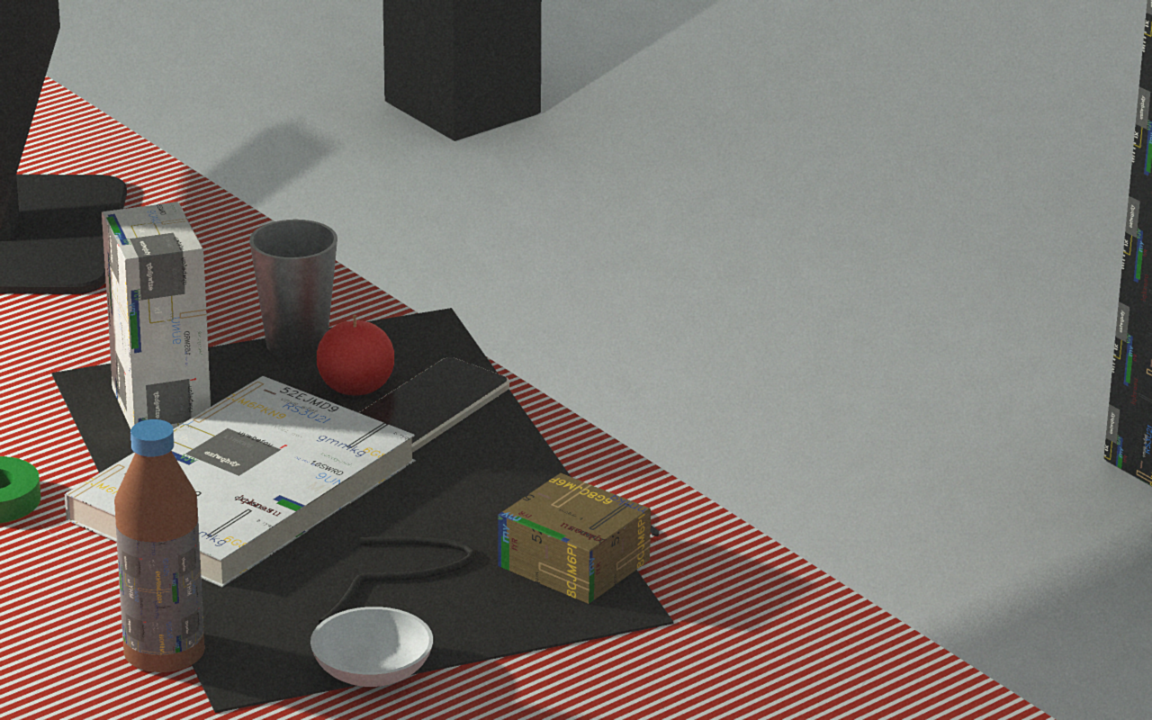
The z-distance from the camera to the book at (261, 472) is 2.8 meters.
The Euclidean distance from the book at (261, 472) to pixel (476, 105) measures 2.7 meters.
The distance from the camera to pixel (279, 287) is 2.9 meters.
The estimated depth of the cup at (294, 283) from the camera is 2.9 meters.
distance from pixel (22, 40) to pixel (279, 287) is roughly 0.4 meters
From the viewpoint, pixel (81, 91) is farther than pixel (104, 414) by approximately 2.7 meters.
